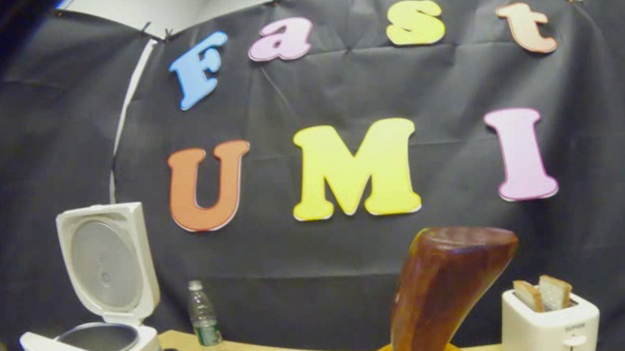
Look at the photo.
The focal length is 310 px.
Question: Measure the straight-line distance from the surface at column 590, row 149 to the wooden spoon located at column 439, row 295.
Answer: 0.888 m

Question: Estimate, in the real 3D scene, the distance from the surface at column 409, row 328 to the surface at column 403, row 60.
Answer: 0.934 m

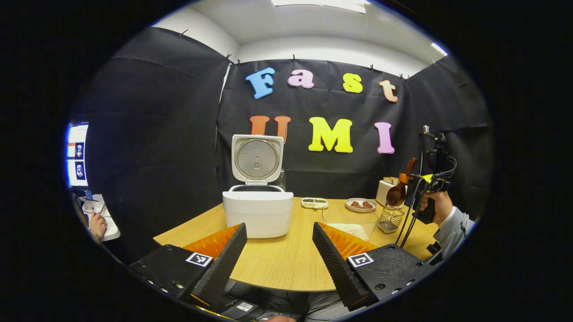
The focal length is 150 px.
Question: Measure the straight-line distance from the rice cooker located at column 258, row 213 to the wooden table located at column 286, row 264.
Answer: 0.187 m

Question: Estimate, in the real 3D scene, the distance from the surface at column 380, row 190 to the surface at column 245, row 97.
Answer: 1.269 m

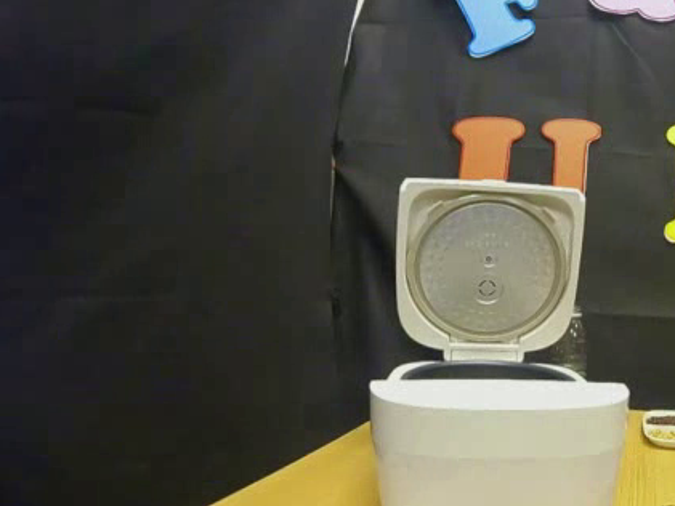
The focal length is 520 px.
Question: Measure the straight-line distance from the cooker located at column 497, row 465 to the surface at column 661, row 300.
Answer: 0.693 m

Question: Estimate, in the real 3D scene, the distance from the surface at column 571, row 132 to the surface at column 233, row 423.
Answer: 0.975 m

